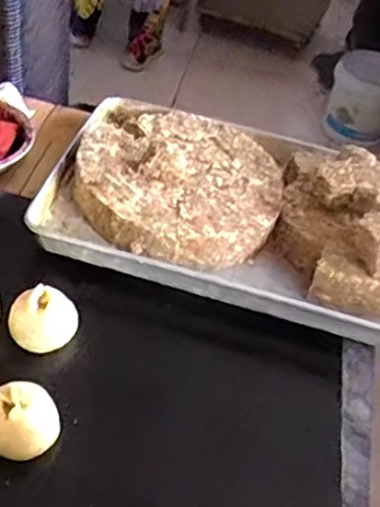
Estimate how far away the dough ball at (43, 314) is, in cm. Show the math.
Opposite edges: (7, 320), (79, 320)
Actual size ~ 8.5 cm
Apparent size = 79 - 7 = 72 px
Focal length ~ 650 px
Depth = focal length * actual size / apparent size = 650 * 8.5 / 72 = 76.7 cm
